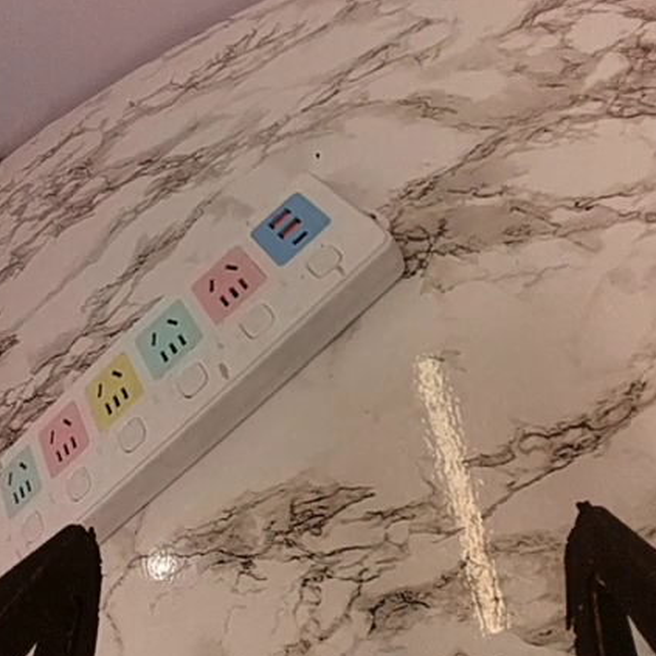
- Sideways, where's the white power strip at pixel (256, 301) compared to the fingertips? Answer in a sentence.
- Lining my fingers up with the white power strip at pixel (256, 301) takes a sideways move of 0.031 meters to the left.
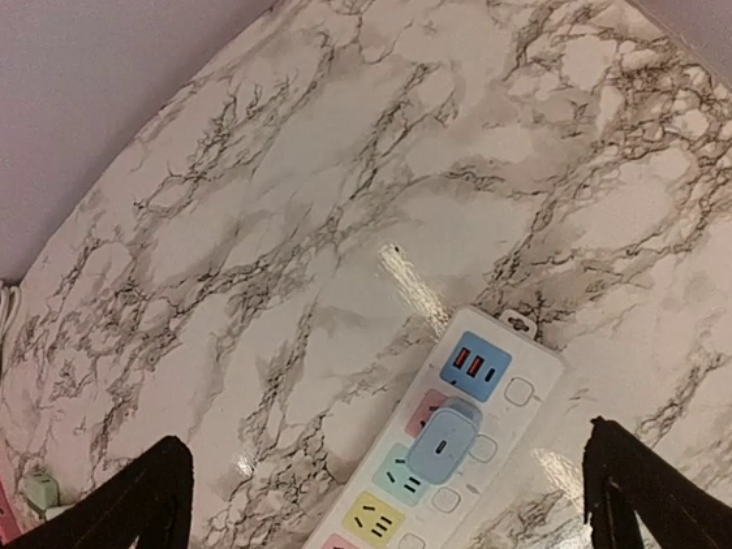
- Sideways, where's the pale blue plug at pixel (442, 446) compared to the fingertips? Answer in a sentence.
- Lining my fingers up with the pale blue plug at pixel (442, 446) takes a sideways move of 0.034 meters to the right.
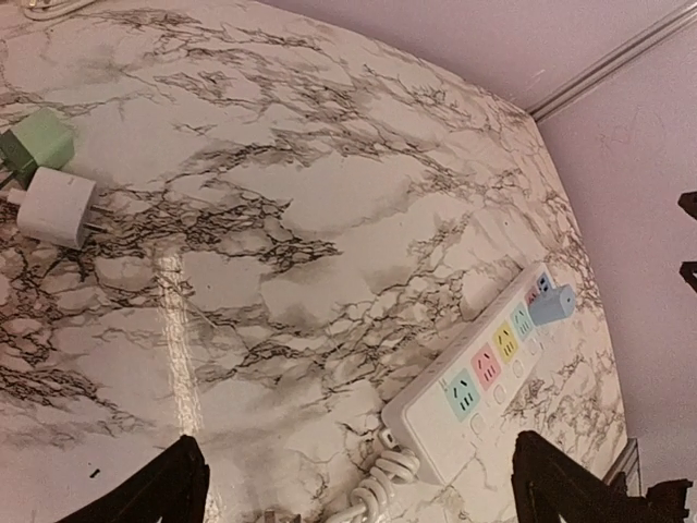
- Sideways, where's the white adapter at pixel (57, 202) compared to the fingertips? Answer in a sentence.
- Lining my fingers up with the white adapter at pixel (57, 202) takes a sideways move of 0.176 meters to the left.
